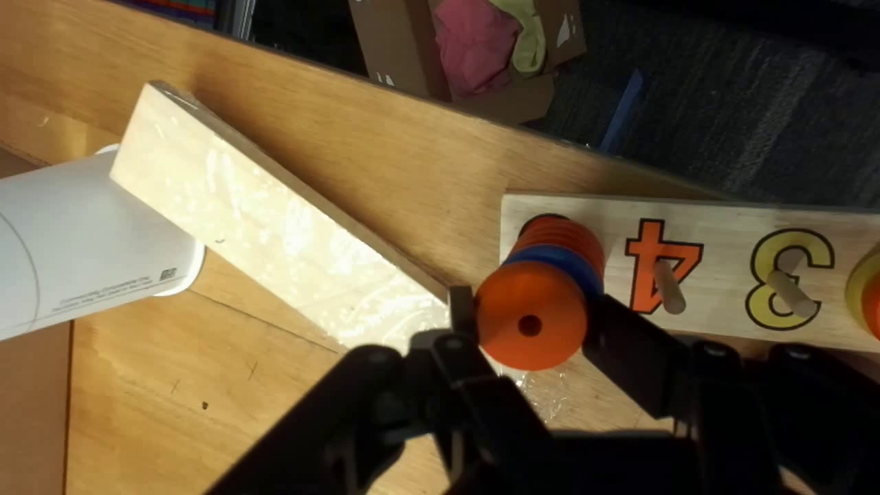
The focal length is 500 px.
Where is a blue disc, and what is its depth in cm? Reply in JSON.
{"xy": [559, 260], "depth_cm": 16.8}
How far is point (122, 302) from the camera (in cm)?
25.8
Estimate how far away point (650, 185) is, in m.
0.208
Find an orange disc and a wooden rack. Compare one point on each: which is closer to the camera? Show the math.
Orange disc: pixel (533, 291), depth: about 15.4 cm
Wooden rack: pixel (722, 214), depth: about 19.3 cm
Comparison: 15.4 < 19.3
Answer: orange disc
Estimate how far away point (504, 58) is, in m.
0.967
